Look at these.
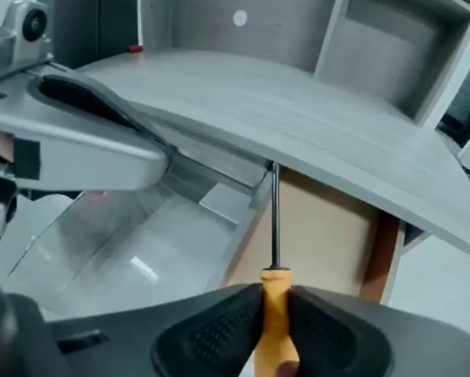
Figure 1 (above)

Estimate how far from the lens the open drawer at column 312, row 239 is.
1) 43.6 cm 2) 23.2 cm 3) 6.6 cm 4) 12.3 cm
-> 2
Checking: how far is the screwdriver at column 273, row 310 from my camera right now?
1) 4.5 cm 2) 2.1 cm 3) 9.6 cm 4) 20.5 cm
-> 3
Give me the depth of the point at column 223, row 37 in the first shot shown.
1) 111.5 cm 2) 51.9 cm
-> 2
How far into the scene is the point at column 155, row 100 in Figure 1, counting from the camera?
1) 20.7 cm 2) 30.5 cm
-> 1
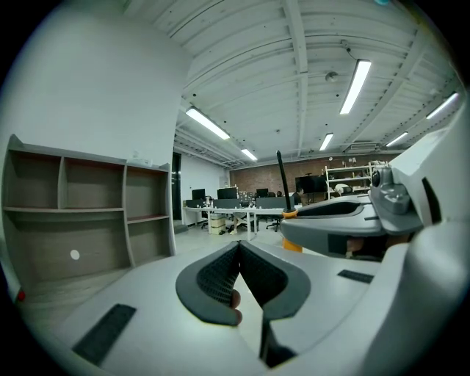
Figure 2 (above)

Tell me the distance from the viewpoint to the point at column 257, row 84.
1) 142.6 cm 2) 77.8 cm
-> 1
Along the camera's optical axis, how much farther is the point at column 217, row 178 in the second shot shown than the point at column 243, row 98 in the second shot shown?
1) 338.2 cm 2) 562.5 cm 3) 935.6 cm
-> 1
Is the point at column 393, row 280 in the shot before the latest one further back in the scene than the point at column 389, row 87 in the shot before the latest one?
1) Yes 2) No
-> 2
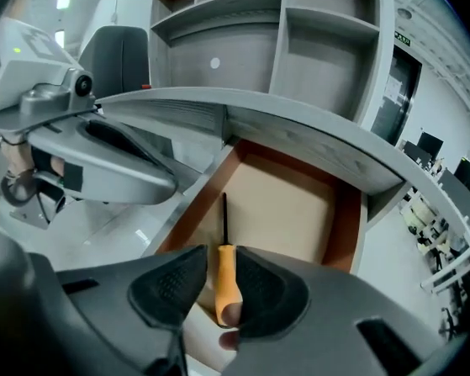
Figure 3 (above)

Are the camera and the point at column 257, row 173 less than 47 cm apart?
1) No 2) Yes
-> 2
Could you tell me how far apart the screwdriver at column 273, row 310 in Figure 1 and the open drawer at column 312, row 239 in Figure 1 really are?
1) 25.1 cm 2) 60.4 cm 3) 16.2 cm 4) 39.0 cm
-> 3
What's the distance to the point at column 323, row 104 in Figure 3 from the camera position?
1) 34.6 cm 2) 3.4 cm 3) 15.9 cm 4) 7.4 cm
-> 1
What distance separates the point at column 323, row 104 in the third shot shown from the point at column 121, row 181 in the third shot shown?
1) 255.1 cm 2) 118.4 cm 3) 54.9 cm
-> 3
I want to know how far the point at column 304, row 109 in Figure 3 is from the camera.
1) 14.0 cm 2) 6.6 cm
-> 2
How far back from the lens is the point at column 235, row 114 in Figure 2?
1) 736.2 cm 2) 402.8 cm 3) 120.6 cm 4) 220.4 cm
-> 4
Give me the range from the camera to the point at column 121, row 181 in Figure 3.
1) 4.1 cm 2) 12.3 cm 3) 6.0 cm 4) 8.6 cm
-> 3
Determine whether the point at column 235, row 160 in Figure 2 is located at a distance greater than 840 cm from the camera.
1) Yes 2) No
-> 2
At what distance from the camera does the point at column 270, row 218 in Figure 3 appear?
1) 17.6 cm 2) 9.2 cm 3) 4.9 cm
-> 1
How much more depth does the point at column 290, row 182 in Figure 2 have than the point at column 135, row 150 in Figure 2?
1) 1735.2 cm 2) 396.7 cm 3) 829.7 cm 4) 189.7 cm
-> 2
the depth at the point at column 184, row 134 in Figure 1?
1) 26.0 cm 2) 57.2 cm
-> 1
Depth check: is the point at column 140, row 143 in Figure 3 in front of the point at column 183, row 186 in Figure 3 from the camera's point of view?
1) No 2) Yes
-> 2
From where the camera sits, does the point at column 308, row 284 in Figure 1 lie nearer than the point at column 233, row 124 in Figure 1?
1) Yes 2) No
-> 2
